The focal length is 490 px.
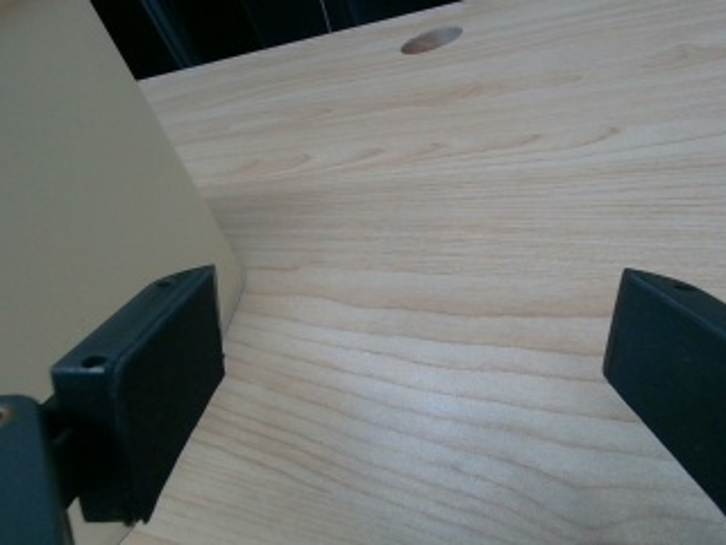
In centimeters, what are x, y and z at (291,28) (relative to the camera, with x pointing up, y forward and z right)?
(74.1, 149.1, -21.6)

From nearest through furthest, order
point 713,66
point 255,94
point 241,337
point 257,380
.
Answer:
point 257,380 < point 241,337 < point 713,66 < point 255,94

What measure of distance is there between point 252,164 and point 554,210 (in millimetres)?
203

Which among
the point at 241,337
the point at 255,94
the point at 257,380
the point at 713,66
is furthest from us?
the point at 255,94

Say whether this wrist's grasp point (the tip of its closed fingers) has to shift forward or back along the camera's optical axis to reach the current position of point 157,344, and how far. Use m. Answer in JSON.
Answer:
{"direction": "back", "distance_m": 0.040}

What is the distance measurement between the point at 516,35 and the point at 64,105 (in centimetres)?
29.6

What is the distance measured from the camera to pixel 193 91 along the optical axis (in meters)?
0.529

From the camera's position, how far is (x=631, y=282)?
0.089 meters

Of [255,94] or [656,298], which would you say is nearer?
[656,298]

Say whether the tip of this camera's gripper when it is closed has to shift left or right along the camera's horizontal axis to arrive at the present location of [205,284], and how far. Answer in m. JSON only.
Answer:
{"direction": "left", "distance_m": 0.038}

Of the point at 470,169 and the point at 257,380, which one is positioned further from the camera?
the point at 470,169

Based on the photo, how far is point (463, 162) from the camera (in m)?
0.237

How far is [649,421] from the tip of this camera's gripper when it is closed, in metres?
0.053

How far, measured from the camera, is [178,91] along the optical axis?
554 millimetres

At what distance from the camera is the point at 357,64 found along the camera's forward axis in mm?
404

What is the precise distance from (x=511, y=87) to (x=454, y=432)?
0.215 meters

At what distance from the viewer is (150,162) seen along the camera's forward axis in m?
0.175

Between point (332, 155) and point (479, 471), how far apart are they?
0.210 metres

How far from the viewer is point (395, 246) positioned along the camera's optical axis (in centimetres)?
20.6

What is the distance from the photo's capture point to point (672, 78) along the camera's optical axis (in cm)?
23.0

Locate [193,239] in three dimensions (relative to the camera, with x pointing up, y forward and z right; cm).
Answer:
(1.3, 19.3, -6.6)

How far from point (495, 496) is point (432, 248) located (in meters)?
0.101

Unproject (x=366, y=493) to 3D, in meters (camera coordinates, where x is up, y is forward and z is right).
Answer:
(-0.059, 0.132, 0.001)

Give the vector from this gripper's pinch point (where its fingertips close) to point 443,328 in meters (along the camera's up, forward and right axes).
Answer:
(-0.012, 0.053, 0.018)

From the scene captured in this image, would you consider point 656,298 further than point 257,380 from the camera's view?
No

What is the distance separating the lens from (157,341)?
7.3 cm

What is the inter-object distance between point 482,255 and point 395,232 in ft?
0.142
